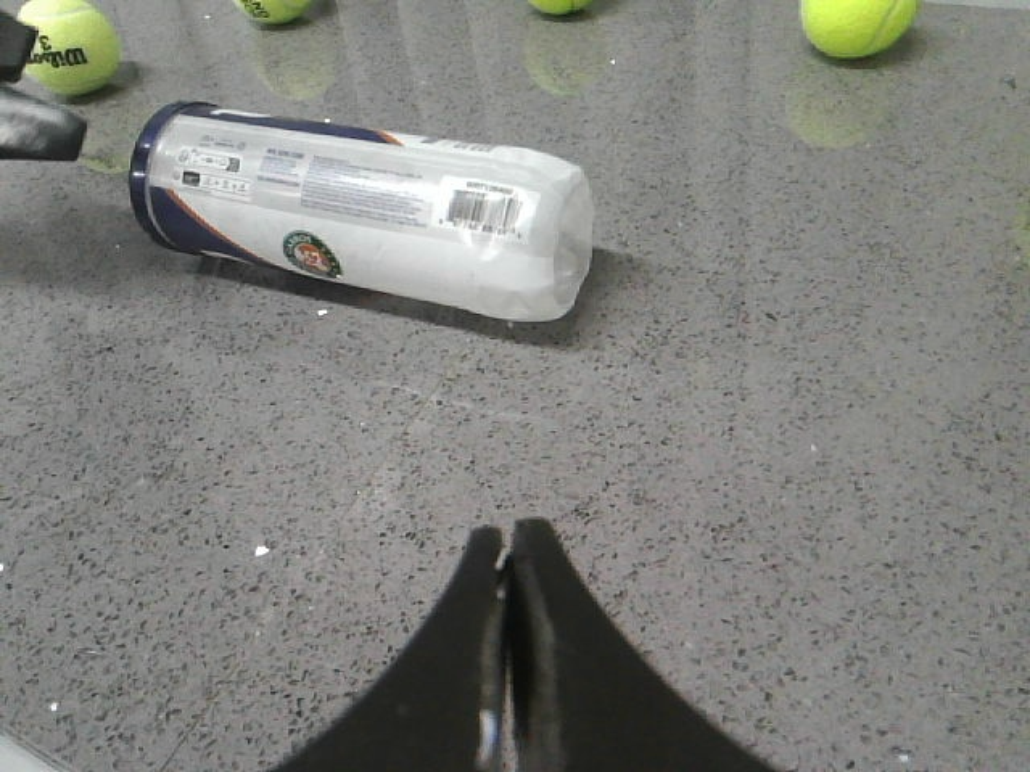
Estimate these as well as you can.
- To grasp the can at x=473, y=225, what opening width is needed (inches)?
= 2.7
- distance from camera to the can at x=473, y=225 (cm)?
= 31.7
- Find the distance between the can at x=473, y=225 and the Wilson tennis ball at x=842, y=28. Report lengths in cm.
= 31.3
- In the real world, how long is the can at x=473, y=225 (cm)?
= 22.2
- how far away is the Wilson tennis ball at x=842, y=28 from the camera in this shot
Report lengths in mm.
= 486
